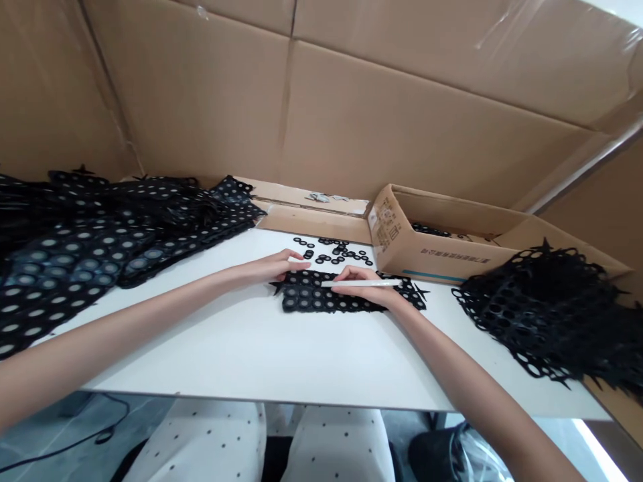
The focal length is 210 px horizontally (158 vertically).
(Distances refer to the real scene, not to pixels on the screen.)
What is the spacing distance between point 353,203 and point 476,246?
49.0 centimetres

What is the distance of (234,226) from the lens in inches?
18.43

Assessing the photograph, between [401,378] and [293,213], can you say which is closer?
[401,378]

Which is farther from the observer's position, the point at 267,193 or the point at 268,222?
the point at 267,193

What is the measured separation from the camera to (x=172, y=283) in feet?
1.108

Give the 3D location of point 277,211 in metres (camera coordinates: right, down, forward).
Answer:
(-0.126, -0.113, 0.617)

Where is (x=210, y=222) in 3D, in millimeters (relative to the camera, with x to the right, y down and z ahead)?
(-220, -48, 441)

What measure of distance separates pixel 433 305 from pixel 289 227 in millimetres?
402

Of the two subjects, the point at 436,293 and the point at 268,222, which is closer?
the point at 436,293

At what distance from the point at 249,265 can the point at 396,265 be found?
283 mm

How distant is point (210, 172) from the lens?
0.601 metres

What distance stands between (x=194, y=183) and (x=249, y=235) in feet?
0.967

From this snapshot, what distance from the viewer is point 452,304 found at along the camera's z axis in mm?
415

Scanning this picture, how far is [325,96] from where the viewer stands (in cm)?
43.1

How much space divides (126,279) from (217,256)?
0.408 ft

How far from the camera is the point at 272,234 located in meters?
0.514

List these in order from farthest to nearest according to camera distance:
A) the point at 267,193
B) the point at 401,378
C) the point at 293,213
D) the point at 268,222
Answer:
1. the point at 267,193
2. the point at 293,213
3. the point at 268,222
4. the point at 401,378

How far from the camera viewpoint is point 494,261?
37.9 cm

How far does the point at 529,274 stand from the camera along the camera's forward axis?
374 mm

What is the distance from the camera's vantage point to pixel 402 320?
32.0 cm

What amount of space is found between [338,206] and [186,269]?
0.510 meters

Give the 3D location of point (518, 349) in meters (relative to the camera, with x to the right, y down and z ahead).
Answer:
(0.337, 0.248, 0.333)

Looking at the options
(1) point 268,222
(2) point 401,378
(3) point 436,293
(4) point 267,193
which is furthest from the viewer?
(4) point 267,193
